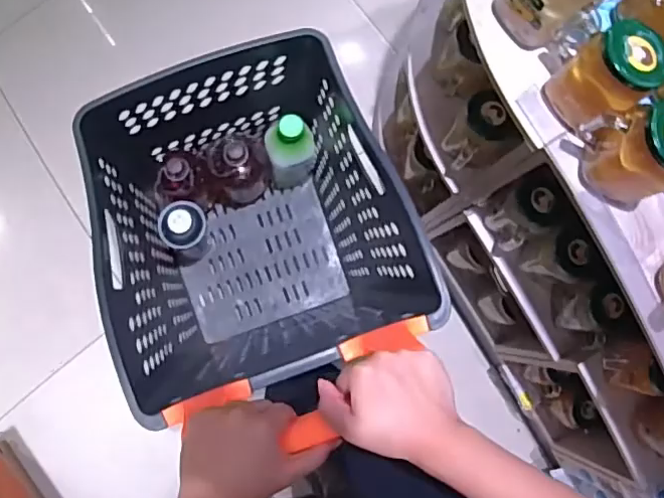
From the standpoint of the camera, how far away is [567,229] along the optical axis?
31.34 inches

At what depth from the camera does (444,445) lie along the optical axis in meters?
0.41

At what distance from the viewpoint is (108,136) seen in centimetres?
87.7

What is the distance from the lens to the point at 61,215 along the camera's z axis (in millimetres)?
1382

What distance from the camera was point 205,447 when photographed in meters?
0.41

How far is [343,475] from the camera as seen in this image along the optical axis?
1.689 feet

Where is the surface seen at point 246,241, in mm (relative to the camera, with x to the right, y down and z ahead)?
(-174, -17, 1259)

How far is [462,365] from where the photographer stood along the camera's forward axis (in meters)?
1.36

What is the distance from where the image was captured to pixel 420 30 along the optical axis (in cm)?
99.7

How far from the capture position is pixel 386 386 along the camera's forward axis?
1.422 feet
